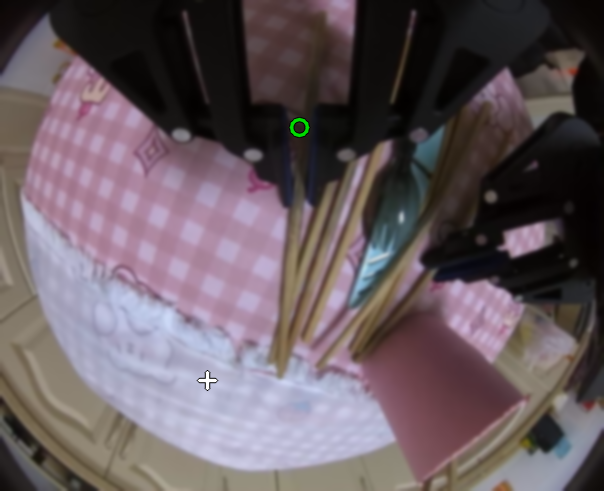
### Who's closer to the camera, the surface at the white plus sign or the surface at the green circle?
the surface at the green circle

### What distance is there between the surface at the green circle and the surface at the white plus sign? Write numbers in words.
seven inches

